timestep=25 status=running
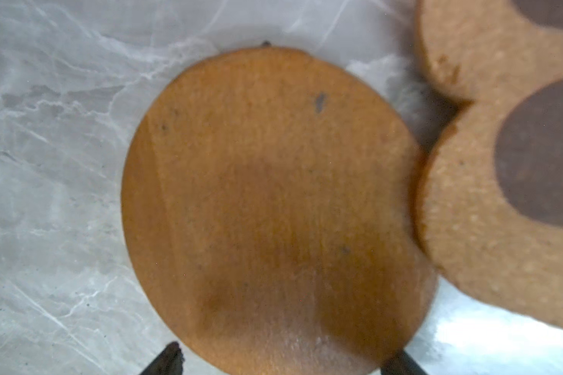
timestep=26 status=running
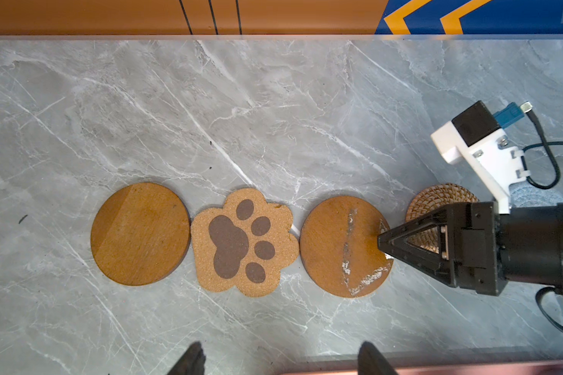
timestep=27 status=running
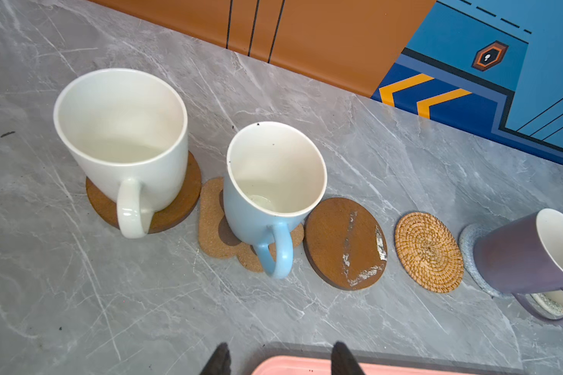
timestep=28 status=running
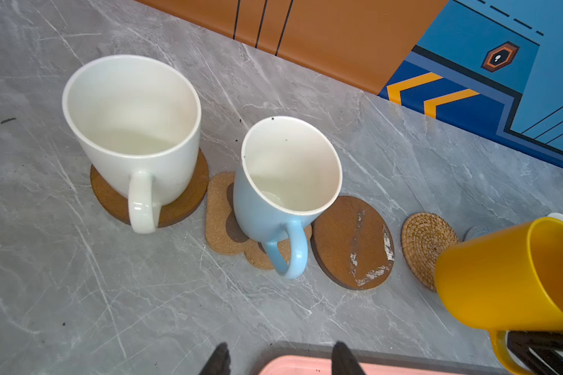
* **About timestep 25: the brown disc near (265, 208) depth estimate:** 3.2 inches.
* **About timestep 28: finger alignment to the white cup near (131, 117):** Left by 4.9 inches; up by 2.2 inches.
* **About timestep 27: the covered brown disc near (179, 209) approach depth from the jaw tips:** 7.2 inches.
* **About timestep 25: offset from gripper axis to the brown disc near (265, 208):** Left by 0.2 inches; up by 2.0 inches.
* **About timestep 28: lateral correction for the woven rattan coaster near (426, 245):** Right.
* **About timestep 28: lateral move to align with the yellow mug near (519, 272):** Right by 7.3 inches.
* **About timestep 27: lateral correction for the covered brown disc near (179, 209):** Left.
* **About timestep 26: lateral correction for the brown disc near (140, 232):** Left.
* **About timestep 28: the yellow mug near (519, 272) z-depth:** 7.8 inches.
